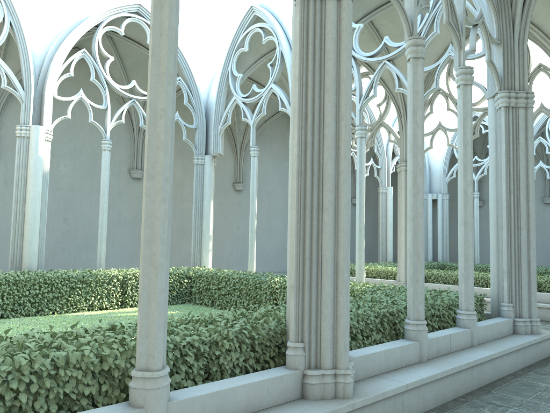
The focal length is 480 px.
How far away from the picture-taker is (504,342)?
644cm

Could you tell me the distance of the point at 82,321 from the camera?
890 centimetres

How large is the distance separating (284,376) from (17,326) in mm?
6470

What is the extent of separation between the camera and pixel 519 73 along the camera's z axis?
24.7 feet

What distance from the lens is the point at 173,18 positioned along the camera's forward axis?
10.6ft

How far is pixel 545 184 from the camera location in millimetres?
22838

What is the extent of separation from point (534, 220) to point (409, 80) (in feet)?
11.0

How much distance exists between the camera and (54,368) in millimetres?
3116

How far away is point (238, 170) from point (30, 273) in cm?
1119

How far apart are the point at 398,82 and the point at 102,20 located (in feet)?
24.5

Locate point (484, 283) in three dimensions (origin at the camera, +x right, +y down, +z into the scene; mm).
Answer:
(5538, 2040, 12609)

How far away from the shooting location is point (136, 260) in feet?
54.6

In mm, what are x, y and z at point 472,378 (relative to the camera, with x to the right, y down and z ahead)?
(2260, 1965, 5455)

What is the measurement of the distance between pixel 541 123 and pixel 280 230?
11702mm

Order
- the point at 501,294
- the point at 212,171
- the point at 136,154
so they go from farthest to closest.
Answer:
the point at 136,154, the point at 212,171, the point at 501,294

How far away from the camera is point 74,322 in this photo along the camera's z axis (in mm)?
8812

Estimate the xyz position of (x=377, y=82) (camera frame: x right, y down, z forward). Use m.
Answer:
(2.05, -2.47, 9.49)

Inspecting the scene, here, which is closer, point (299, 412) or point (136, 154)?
point (299, 412)

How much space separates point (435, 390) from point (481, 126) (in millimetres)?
18766

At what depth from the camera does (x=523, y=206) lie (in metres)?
7.29

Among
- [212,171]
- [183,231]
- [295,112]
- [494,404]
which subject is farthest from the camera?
[183,231]

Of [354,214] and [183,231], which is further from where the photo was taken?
[354,214]

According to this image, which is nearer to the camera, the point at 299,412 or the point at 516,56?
the point at 299,412
